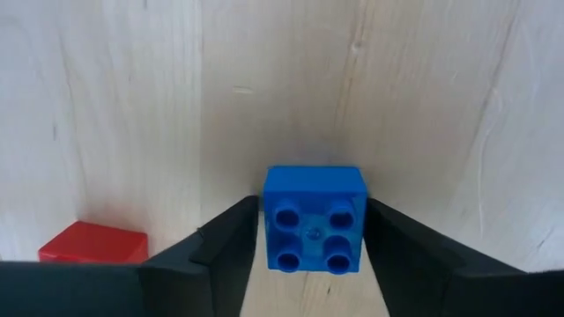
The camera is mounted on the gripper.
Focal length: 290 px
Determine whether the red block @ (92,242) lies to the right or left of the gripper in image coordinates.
left

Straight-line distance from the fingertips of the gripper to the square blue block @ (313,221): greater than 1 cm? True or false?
true

